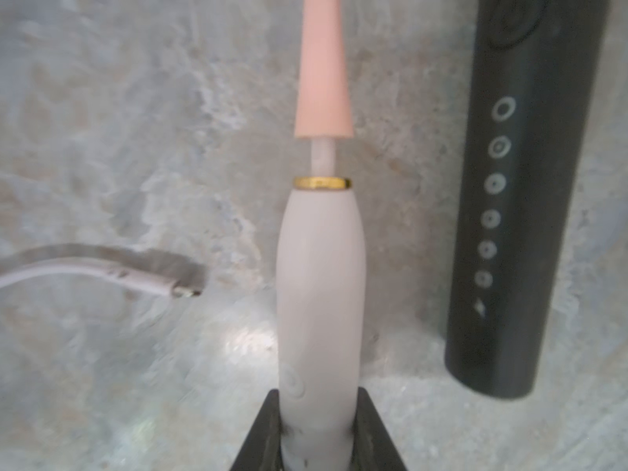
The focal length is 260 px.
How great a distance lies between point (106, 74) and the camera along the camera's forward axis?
0.088 m

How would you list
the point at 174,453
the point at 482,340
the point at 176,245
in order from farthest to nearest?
the point at 174,453
the point at 176,245
the point at 482,340

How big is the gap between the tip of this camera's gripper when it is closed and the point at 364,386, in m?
0.024

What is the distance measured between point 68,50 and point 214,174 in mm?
57

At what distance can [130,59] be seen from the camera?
8.7 centimetres

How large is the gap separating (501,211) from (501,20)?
0.042 metres

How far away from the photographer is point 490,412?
103 mm

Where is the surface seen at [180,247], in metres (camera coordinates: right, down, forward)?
(-0.050, 0.004, 0.099)

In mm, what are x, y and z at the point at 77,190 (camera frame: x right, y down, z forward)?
(-86, -15, 97)

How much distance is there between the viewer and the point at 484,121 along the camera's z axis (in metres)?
0.070

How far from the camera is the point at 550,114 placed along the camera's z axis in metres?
0.063

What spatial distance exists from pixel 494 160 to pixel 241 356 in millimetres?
107

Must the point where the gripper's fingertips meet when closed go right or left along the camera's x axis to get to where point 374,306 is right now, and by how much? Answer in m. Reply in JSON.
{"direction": "right", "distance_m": 0.022}

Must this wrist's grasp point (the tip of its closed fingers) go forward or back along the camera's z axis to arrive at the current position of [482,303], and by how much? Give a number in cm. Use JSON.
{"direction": "back", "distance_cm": 1.7}

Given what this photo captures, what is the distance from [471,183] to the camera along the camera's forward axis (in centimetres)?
7.4

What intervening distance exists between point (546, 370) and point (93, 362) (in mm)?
186

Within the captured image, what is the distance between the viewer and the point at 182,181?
9.4 centimetres

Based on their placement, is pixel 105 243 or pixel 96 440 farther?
pixel 96 440

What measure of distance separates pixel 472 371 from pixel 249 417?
0.303ft

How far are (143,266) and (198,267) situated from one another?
2.2 centimetres

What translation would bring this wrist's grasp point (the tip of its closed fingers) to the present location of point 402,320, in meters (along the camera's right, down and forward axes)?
(0.032, -0.026, 0.005)

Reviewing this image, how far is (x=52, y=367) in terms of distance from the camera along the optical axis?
0.116m

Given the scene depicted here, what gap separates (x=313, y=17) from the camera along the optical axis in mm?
64

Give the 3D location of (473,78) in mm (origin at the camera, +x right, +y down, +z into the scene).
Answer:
(42, -38, 71)

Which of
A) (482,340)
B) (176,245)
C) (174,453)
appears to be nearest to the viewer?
(482,340)

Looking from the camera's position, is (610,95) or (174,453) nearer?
(610,95)
